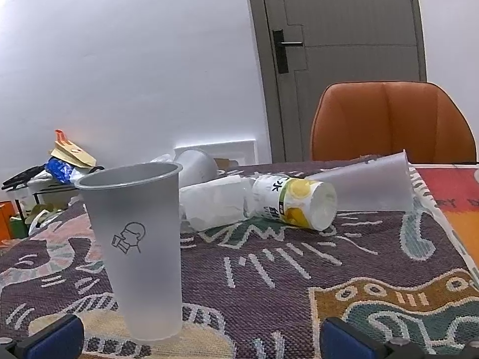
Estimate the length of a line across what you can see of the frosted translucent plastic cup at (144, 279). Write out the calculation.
True size ≈ 15.0 cm
Edges: (126, 166), (155, 340)
Size in pixels = √((155 − 126)² + (340 − 166)²) = 176 px
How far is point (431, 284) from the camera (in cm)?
29.4
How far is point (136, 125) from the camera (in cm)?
198.1
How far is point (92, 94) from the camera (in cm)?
195.8
